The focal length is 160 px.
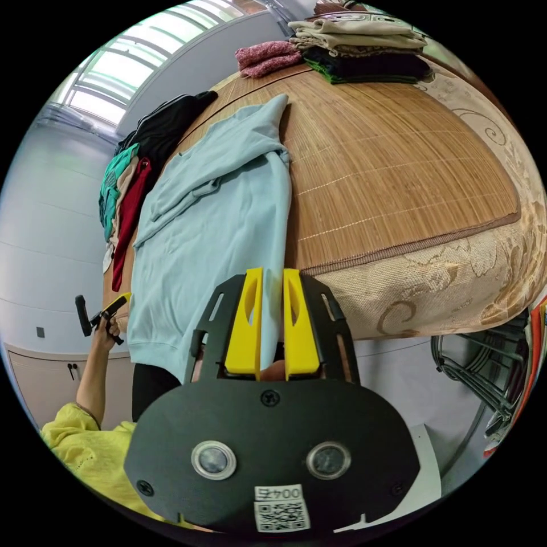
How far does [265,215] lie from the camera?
10.15 inches

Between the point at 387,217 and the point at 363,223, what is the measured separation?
0.039 meters

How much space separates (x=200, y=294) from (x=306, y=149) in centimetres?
39.6

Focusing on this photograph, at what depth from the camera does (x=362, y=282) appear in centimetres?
20.3

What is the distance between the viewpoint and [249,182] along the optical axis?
1.001 feet

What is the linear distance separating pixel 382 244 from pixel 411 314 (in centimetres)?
12.0

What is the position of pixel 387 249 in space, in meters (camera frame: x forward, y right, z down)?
(0.188, 0.157, -0.040)

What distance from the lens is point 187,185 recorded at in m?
0.388

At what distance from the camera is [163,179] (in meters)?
0.589

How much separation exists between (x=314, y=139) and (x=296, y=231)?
233mm

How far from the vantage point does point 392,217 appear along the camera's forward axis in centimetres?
19.0

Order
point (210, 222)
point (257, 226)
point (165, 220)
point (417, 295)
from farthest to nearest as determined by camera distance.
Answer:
1. point (165, 220)
2. point (210, 222)
3. point (257, 226)
4. point (417, 295)

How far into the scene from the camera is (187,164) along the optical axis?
1.530 feet

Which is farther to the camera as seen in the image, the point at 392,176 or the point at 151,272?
the point at 151,272

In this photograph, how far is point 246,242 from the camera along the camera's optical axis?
260 millimetres

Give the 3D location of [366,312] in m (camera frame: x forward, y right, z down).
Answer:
(0.206, 0.133, 0.049)

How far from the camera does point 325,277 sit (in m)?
0.227

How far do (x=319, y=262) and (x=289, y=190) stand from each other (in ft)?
0.431

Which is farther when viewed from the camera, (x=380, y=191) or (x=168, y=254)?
(x=168, y=254)

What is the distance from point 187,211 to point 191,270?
0.211 m

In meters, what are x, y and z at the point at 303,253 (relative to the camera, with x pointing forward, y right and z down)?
(0.245, 0.045, -0.039)

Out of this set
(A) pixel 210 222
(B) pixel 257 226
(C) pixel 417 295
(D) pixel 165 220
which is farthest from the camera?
(D) pixel 165 220

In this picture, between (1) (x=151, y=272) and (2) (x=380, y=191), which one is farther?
(1) (x=151, y=272)
